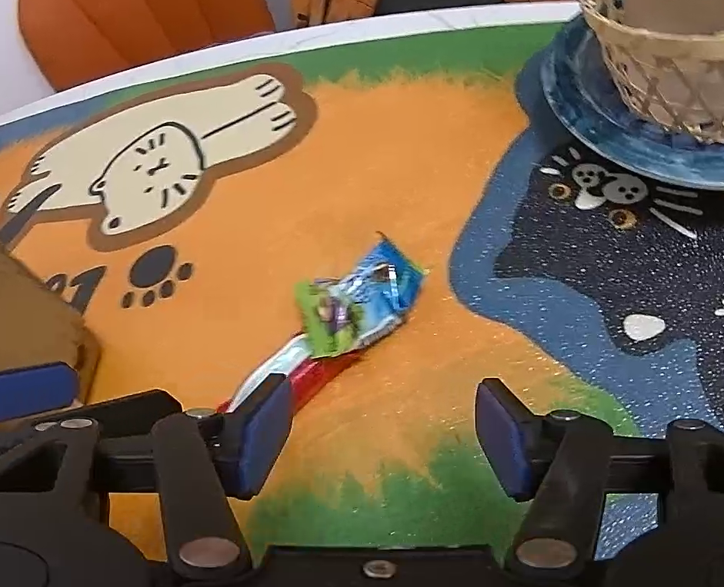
From the camera's viewpoint, the closer of the spot at 121,461 and the spot at 648,220 is the spot at 121,461.
The actual distance between the spot at 416,92 and the spot at 450,392 is close to 20.0 cm.
The camera is separated from the spot at 450,392 by 23.3 cm.
The spot at 206,512 and the spot at 121,461 sit about 3.0 cm from each other.
The image puts the spot at 206,512 at a depth of 6.7 cm.
In camera coordinates, the spot at 402,193 has a depth of 30.1 cm.
The image puts the spot at 416,92 at a depth of 34.4 cm.
The distance from the spot at 648,220 to the spot at 62,276 is 37.5 cm.
